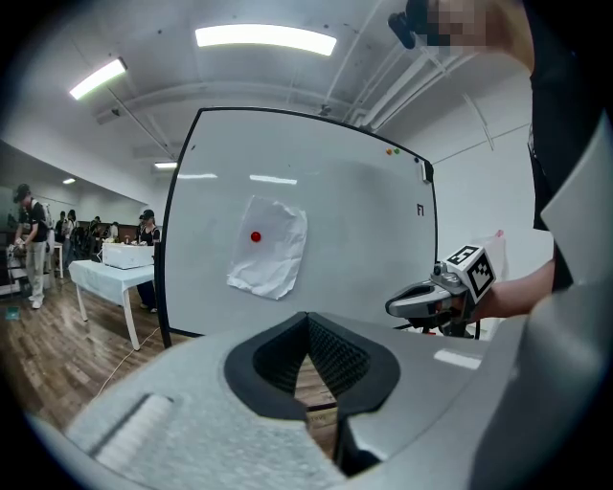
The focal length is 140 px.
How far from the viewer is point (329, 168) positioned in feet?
1.65

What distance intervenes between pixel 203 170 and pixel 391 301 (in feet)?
2.14

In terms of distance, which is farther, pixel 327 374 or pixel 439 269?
pixel 439 269

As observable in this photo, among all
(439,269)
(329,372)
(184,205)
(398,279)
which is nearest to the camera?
(329,372)

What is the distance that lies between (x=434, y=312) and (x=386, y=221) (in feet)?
1.47

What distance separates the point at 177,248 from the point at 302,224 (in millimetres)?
436

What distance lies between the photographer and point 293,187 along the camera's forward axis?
1.561 feet

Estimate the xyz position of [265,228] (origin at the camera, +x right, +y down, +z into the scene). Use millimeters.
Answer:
(-130, -49, 454)

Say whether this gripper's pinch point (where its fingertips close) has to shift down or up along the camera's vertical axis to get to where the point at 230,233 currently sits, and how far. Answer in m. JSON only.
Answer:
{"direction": "up", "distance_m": 0.083}

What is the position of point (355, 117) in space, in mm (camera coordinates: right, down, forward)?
(700, -1784, 1595)

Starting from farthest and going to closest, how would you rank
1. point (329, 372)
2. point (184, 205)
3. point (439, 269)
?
1. point (184, 205)
2. point (439, 269)
3. point (329, 372)

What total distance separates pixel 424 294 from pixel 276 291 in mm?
366

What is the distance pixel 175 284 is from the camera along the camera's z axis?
392 mm

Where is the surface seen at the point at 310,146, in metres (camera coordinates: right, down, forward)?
(0.018, -0.369, 0.492)

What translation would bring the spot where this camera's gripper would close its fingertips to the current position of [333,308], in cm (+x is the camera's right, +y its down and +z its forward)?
(9.2, 18.4, 38.1)

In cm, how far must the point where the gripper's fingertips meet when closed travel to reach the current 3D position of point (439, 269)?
26.2

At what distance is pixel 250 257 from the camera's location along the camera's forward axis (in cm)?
44.1

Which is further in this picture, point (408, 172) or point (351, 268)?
point (408, 172)

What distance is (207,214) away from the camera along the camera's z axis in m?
0.42

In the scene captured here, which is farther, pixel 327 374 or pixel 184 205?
pixel 184 205

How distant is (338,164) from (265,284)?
1.665 feet

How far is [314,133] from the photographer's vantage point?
497 millimetres

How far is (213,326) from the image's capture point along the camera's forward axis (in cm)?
41.3

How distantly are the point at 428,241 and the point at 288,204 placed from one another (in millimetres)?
699

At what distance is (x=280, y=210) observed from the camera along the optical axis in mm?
460

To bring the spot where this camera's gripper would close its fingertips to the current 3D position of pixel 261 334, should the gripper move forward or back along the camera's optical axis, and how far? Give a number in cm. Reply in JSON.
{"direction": "back", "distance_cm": 4.4}

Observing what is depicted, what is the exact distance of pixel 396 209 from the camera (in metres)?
0.56
